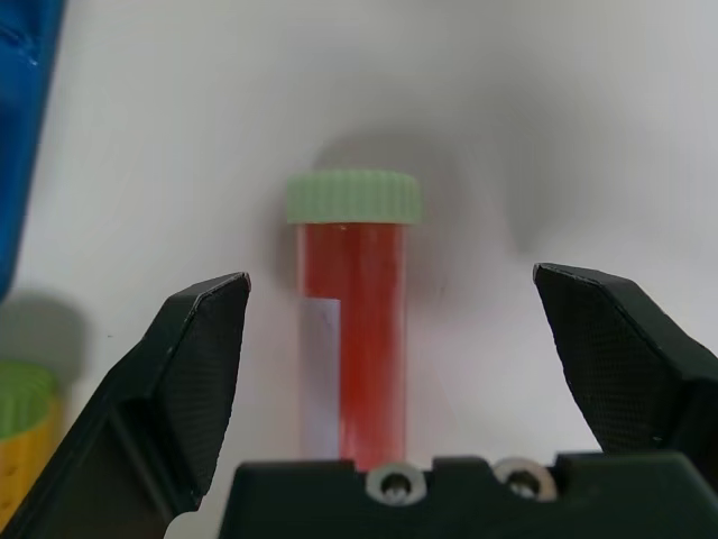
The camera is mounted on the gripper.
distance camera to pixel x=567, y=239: 12.0 centimetres.
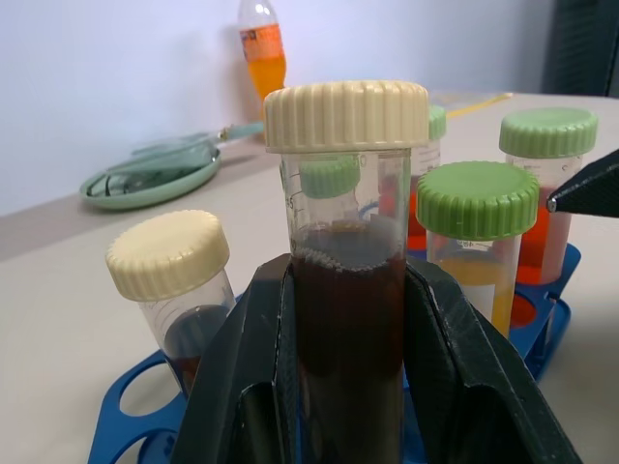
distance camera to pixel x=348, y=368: 8.0 centimetres.
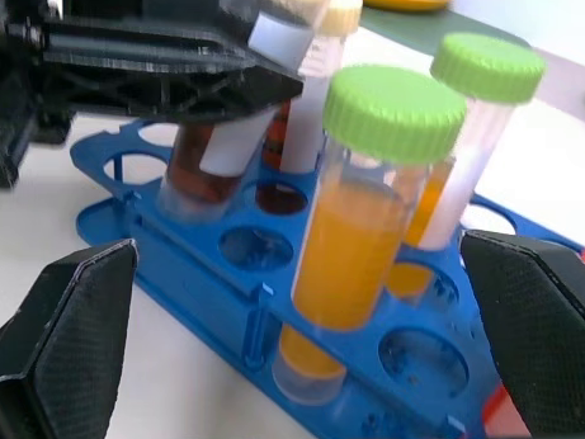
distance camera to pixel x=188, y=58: 13.5 centimetres.
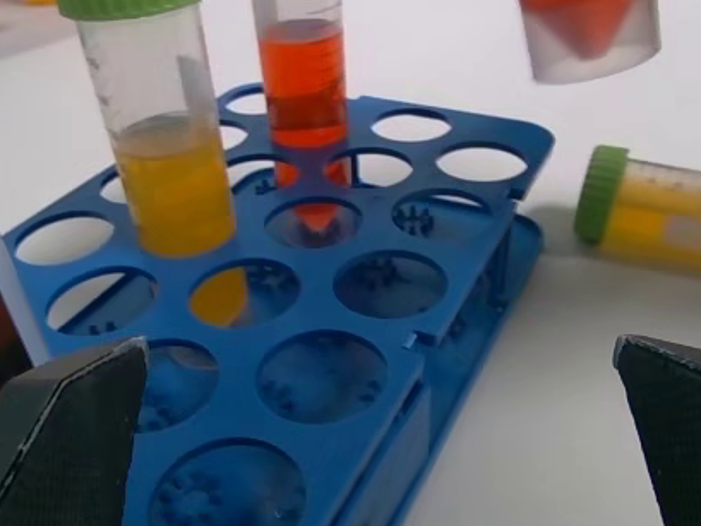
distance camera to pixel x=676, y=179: 24.0 centimetres.
